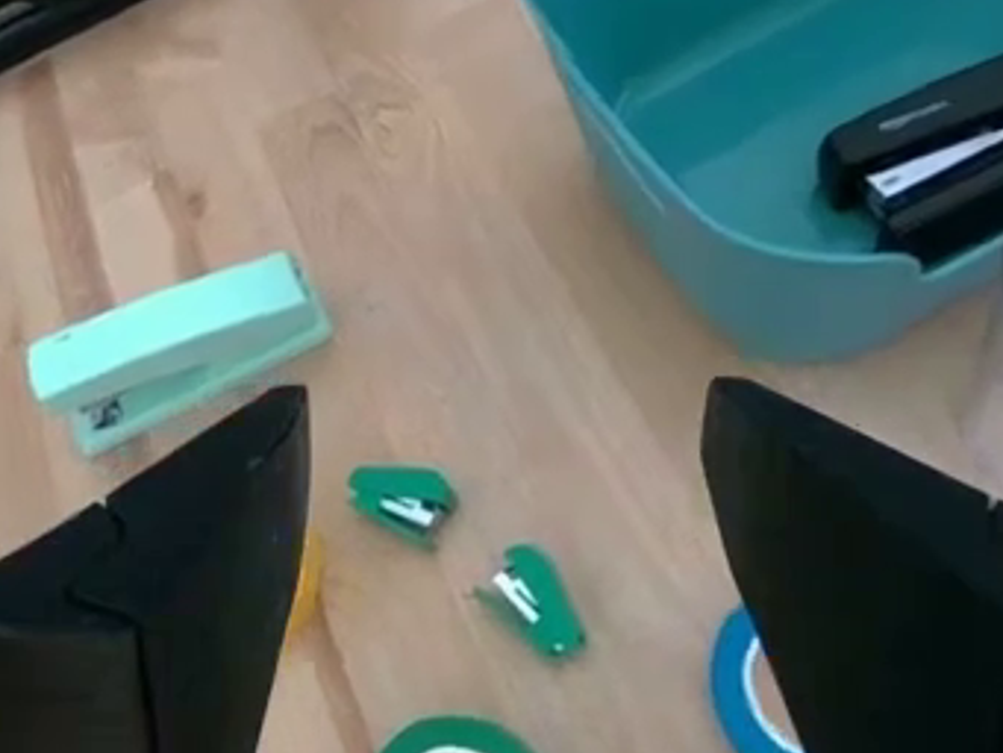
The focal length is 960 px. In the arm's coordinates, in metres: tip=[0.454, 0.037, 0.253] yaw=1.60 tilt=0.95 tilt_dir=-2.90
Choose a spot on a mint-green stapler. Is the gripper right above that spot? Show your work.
Mint-green stapler: pixel (145, 363)
Spot straight below the gripper: (663, 700)
Gap right in the picture ≈ -0.181 m
Gap up in the picture ≈ 0.122 m
Picture right, in the arm's axes = (cos(yaw), sin(yaw)) = (cos(1.60), sin(1.60)) = (-0.029, 1.000)
Picture up, in the arm's axes = (-sin(yaw), cos(yaw)) = (-1.000, -0.029)
Move = gap right × picture right + gap up × picture up = -0.181 × (-0.029, 1.000) + 0.122 × (-1.000, -0.029) = (-0.117, -0.185) m
New position = tip + move = (0.454, 0.037) + (-0.117, -0.185) = (0.337, -0.148) m
Length of the move = √((-0.117)² + (-0.185)²) = 0.219 m
Lined up (within 0.02 m)? 0.219 ≥ 0.02, so no
